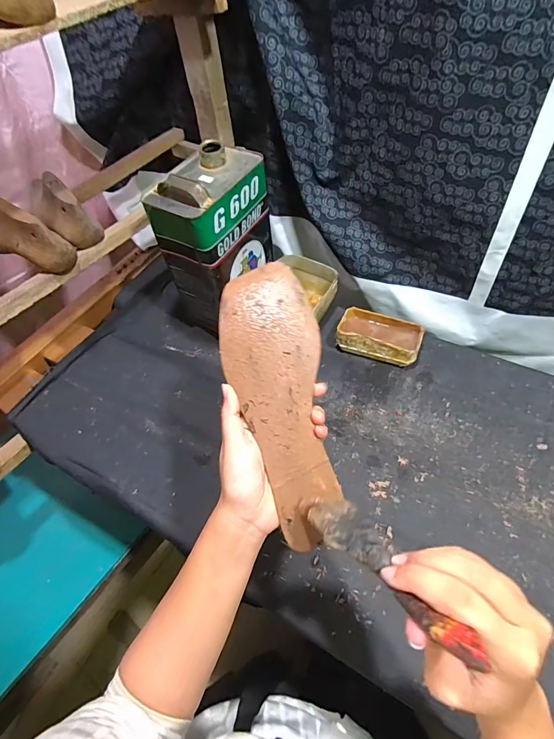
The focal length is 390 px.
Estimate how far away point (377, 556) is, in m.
0.23
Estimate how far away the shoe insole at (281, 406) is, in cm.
33.5
